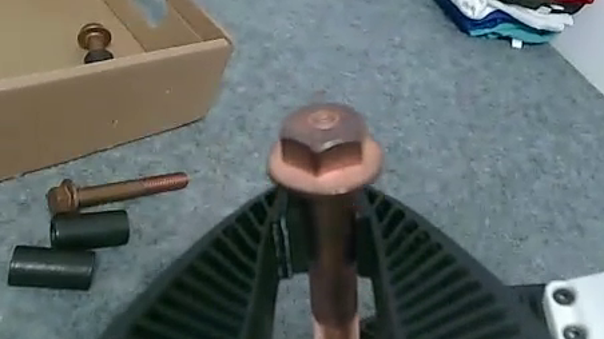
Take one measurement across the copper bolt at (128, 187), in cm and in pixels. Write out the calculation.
True size ≈ 7.5 cm
Endpoints: (47, 198), (187, 180)
Apparent size = √((187 - 47)² + (198 - 180)²) = 141 px
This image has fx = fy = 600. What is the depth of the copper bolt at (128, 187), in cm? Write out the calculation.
Depth = focal length · true size / apparent size = 600 · 7.5 / 141 = 31.9 cm
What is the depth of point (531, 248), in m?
0.456
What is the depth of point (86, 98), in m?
0.310
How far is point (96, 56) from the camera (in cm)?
38.4
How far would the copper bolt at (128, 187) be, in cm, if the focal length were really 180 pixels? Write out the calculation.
Depth = focal length · true size / apparent size = 180 · 7.5 / 141 = 9.6 cm
